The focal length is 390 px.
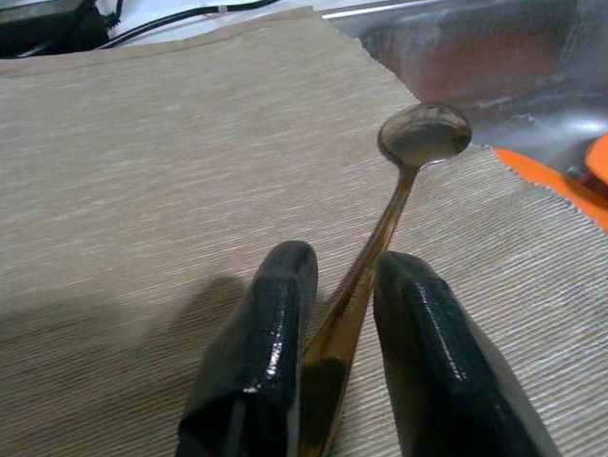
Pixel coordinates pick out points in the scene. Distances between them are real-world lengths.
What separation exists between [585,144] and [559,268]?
0.456 meters

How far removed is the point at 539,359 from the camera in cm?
11.2

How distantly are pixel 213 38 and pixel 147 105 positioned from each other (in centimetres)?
11.7

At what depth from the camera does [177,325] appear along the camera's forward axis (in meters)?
0.129

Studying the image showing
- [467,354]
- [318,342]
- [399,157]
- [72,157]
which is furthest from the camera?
[72,157]

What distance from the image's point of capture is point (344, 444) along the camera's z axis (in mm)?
99

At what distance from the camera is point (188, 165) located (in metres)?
0.199

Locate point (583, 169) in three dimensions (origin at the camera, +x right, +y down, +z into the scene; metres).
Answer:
(0.325, -0.068, 0.445)

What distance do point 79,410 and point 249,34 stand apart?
311 mm

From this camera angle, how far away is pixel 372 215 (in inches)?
6.36

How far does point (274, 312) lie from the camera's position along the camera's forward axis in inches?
2.74

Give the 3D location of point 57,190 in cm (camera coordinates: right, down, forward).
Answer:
(-12.3, -1.9, 19.3)

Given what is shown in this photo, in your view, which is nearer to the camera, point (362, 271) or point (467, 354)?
point (467, 354)

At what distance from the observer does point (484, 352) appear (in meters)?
0.062

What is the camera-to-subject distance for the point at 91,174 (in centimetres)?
20.0

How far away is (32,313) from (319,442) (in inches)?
4.36

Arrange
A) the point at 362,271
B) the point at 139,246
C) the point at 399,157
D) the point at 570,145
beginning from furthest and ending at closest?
the point at 570,145 → the point at 399,157 → the point at 139,246 → the point at 362,271

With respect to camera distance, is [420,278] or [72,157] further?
[72,157]

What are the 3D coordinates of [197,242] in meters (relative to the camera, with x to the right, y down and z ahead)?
(-0.043, 0.006, 0.157)

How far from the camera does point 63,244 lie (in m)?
0.163

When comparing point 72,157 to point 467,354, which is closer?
point 467,354

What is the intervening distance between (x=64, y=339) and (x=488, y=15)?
473mm
